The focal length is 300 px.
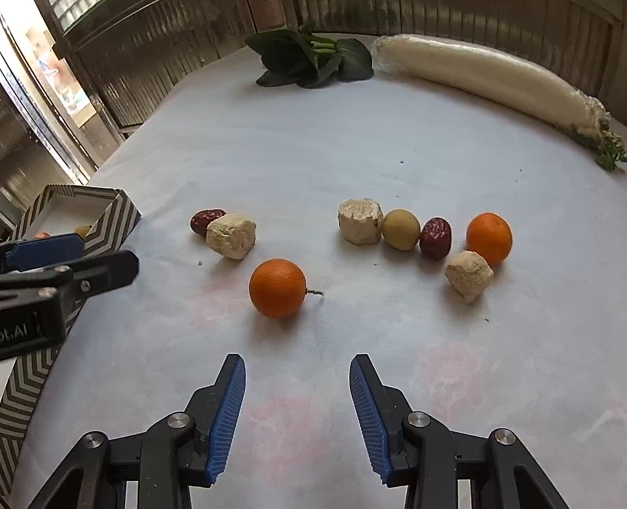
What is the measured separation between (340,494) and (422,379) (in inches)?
2.84

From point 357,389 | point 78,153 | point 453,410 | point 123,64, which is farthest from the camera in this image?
point 78,153

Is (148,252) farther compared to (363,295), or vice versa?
(148,252)

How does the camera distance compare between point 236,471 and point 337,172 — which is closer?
point 236,471

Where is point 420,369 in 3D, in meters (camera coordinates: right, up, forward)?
(0.057, -0.058, 0.141)

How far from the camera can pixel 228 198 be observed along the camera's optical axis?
23.4cm

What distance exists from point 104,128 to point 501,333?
2.274 m

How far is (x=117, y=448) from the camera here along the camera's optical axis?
56 millimetres

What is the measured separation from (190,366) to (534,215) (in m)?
0.267

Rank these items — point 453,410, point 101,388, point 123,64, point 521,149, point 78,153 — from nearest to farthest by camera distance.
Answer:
point 453,410 < point 101,388 < point 521,149 < point 123,64 < point 78,153

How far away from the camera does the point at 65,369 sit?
16.2 centimetres

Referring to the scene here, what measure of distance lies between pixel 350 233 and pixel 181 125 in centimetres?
29.7

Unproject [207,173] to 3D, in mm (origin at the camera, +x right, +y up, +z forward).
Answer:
(-98, 78, 261)

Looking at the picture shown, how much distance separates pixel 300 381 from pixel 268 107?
0.302 meters

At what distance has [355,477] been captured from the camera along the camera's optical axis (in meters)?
0.113

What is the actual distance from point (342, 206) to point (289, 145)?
0.368ft

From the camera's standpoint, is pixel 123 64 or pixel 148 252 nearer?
pixel 148 252

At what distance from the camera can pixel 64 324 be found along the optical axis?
0.229 feet

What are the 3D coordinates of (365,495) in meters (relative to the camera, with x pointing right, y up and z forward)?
(0.028, -0.114, 0.107)

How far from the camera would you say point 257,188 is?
0.236 meters

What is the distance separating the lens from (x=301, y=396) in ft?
0.462

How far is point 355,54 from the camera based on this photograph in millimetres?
331

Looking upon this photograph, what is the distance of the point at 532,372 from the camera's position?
12.6cm
